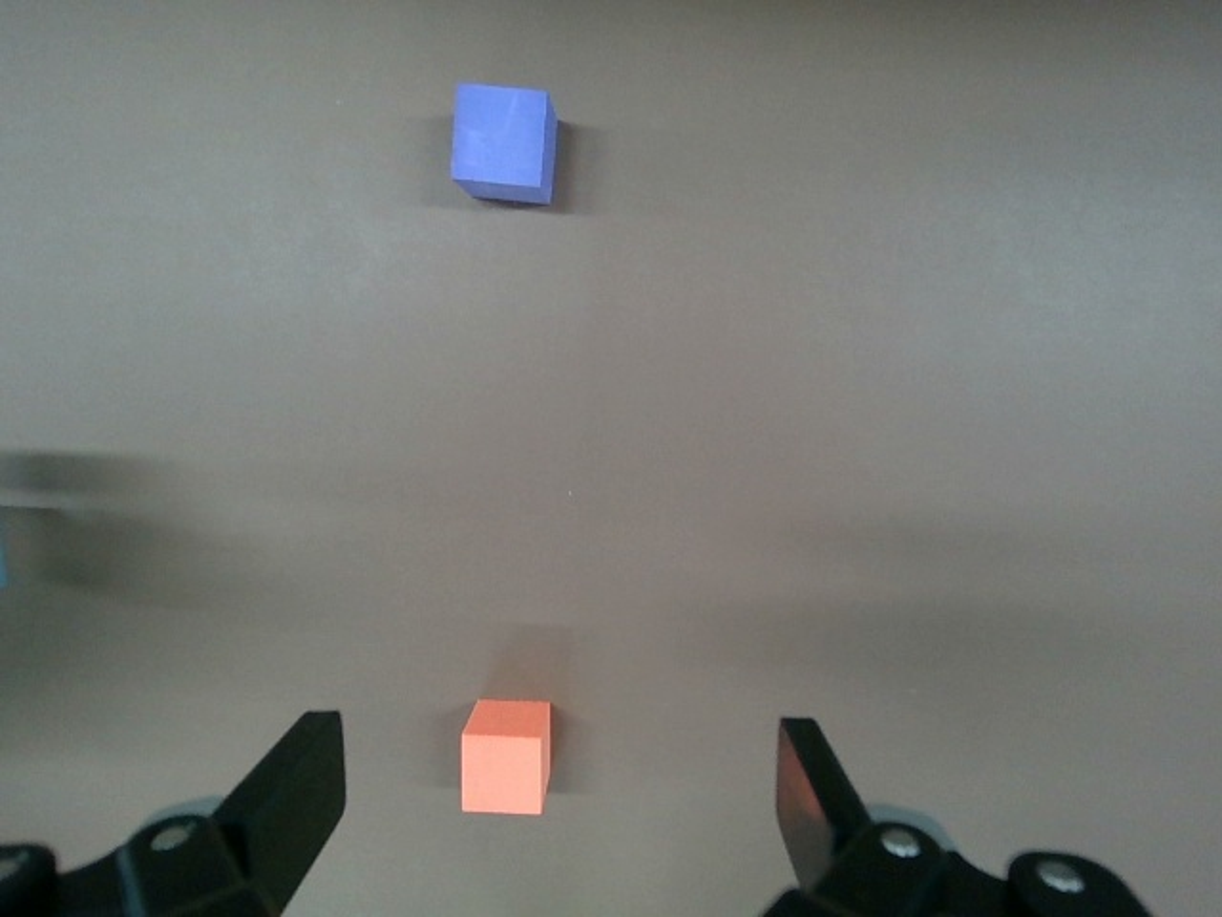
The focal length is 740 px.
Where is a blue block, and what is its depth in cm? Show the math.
Location: (503, 161)
Edge pixels: (499, 199), (508, 88)
Apparent span = √((508 − 499)² + (199 − 88)²) = 111 px
Physical span ≈ 6.9 cm
Distance from the camera = focal length × physical span / apparent span = 740 × 6.9 / 111 = 46.0 cm
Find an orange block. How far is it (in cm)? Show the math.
Location: (506, 734)
Edge pixels: (503, 813), (508, 702)
Apparent span = √((508 − 503)² + (813 − 702)²) = 111 px
Physical span ≈ 8.1 cm
Distance from the camera = focal length × physical span / apparent span = 740 × 8.1 / 111 = 54.0 cm
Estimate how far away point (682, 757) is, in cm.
60.8
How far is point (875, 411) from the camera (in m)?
0.559
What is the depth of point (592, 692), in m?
0.601
